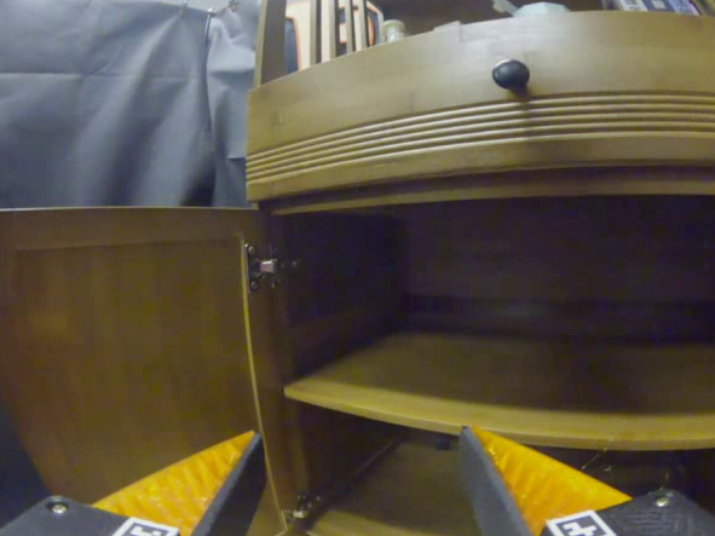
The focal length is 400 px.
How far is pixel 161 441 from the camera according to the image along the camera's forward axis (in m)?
0.343

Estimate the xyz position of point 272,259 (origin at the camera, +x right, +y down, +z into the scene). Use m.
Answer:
(-0.109, -0.013, 0.493)

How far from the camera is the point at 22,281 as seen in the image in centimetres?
24.7

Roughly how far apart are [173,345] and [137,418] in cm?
9.8

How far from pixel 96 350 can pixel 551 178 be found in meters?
0.451

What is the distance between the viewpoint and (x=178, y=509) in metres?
0.078

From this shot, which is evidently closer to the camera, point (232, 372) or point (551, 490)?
point (551, 490)

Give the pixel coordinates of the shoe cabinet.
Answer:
[551, 122]

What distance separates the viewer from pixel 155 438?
0.338 metres

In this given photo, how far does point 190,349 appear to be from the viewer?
15.29 inches

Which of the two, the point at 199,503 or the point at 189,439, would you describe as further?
the point at 189,439

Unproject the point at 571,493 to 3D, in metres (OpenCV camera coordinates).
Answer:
(0.062, 0.074, 0.083)

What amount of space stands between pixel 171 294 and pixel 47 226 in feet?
0.507

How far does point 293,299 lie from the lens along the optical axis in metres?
0.518

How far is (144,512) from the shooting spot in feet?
0.239

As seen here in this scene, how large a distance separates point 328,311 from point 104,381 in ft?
1.135

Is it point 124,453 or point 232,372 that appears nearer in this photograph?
point 124,453

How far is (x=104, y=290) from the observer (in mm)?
316
